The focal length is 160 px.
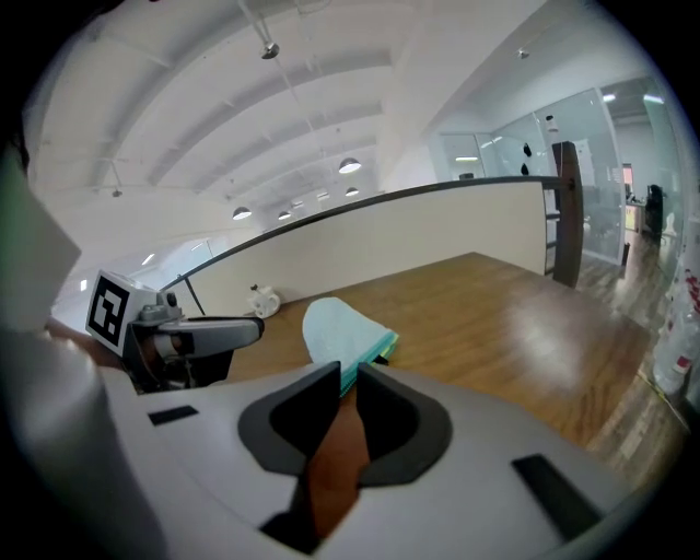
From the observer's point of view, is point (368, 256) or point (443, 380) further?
point (368, 256)

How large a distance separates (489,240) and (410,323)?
1.827ft

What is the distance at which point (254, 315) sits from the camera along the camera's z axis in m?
0.603

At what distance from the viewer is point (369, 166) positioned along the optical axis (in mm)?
4486

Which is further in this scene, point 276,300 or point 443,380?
point 276,300

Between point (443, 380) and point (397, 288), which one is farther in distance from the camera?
point (397, 288)

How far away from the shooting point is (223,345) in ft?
0.432

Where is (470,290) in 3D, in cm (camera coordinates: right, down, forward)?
(28.0, 2.2, 34.1)

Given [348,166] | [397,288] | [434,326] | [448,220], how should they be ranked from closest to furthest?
[434,326]
[397,288]
[448,220]
[348,166]

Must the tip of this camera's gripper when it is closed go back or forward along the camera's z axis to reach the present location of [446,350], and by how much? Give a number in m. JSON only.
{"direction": "forward", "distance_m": 0.115}

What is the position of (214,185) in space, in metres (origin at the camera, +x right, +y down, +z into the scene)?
(-3.653, -2.543, 3.250)

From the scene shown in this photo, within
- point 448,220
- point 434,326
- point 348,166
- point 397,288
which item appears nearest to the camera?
point 434,326

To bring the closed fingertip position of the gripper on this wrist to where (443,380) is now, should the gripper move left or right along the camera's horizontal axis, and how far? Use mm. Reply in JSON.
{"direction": "right", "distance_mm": 126}

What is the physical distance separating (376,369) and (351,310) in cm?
27.1

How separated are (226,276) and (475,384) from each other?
826 millimetres

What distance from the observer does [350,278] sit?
1.962 ft

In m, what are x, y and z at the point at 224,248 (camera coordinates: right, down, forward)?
(-3.846, -0.971, 4.193)

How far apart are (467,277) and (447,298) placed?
0.124 metres

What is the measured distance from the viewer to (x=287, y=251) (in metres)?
0.568

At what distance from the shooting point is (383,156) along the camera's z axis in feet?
12.066

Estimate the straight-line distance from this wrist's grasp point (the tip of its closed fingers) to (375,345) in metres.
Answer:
0.153

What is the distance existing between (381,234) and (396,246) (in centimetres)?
6.9

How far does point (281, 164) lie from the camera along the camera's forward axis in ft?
12.040

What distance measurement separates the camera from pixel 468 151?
2407mm

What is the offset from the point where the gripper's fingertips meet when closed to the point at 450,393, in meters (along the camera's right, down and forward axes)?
(0.052, -0.002, -0.046)

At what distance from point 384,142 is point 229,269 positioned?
4508 millimetres

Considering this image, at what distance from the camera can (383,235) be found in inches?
21.71
